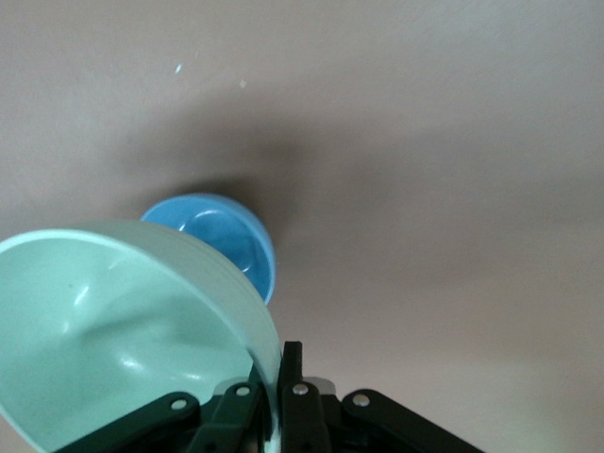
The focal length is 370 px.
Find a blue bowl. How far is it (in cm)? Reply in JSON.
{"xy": [222, 236], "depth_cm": 33.4}
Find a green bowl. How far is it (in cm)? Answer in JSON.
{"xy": [123, 331], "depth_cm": 19.1}
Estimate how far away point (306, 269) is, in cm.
37.0
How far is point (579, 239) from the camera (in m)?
0.311
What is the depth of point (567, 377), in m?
0.366
